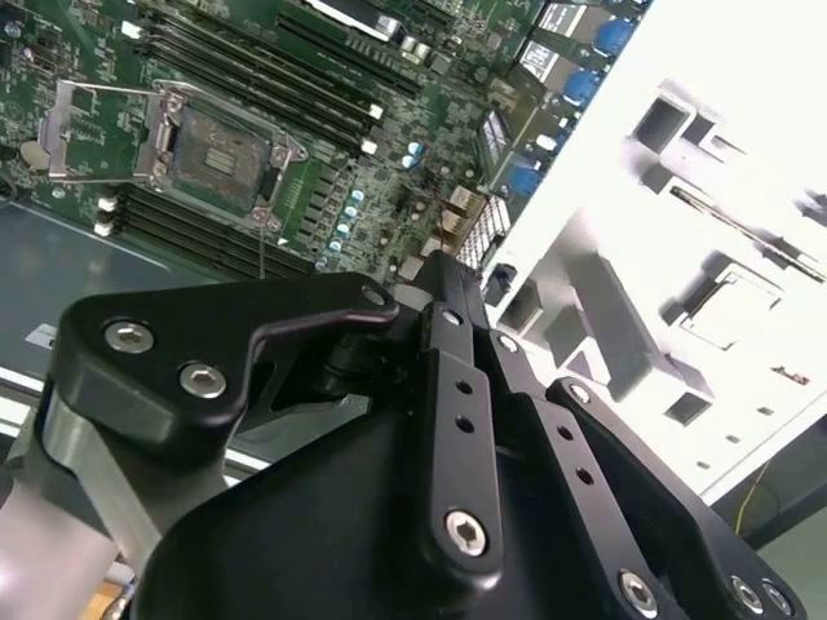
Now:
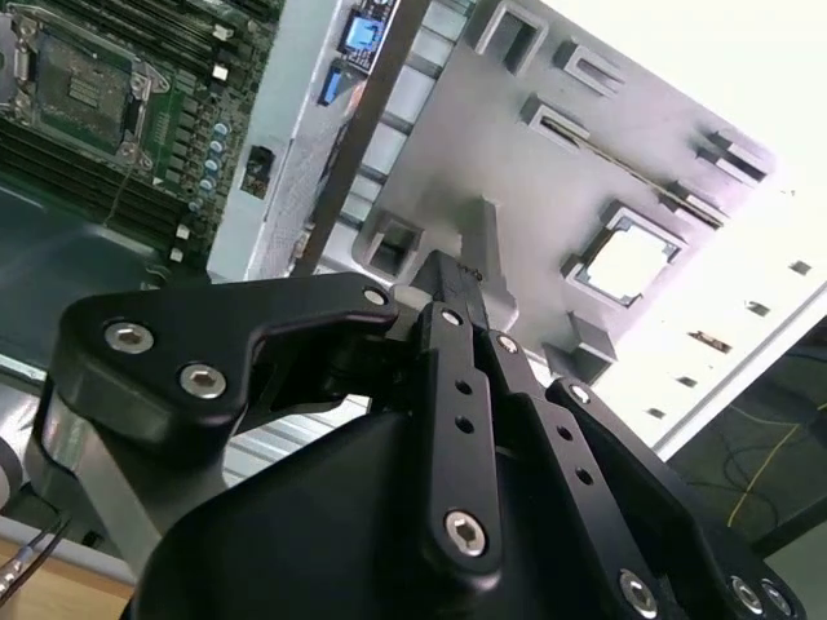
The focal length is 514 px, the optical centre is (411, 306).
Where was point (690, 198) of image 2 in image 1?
[799, 255]
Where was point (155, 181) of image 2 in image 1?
[280, 241]
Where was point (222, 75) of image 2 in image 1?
[372, 149]
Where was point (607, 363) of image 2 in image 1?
[708, 404]
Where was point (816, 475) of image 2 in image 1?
[816, 464]
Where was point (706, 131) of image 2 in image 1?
[813, 193]
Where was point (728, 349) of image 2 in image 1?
[807, 382]
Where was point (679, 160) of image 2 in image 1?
[786, 219]
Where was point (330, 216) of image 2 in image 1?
hidden
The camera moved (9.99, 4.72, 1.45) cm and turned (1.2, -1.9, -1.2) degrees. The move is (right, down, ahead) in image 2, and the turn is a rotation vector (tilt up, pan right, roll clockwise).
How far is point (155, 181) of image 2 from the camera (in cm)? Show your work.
Match in image 1: (280, 241)
Lens distortion: small
Without the rotation = (280, 241) rotated by (-1.2, 1.9, 1.2) degrees = (300, 250)
Parallax in x = 300 - 155 = 145 px
Pixels from centre = 300 - 411 = -111 px
Depth = (focal length · move right - pixels from centre · move ahead) / parallax = (514 · 9.99 - (-111) · 1.45) / 145 = (5134.86 - (-160.95)) / 145 = 5295.81 / 145 = 36.5 cm
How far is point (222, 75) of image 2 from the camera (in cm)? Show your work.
Match in image 1: (372, 149)
Lens distortion: small
Without the rotation = (372, 149) rotated by (-1.2, 1.9, 1.2) degrees = (392, 160)
Parallax in x = 392 - 222 = 170 px
Pixels from centre = 392 - 411 = -19 px
Depth = (focal length · move right - pixels from centre · move ahead) / parallax = (514 · 9.99 - (-19) · 1.45) / 170 = (5134.86 - (-27.55)) / 170 = 5162.41 / 170 = 30.4 cm
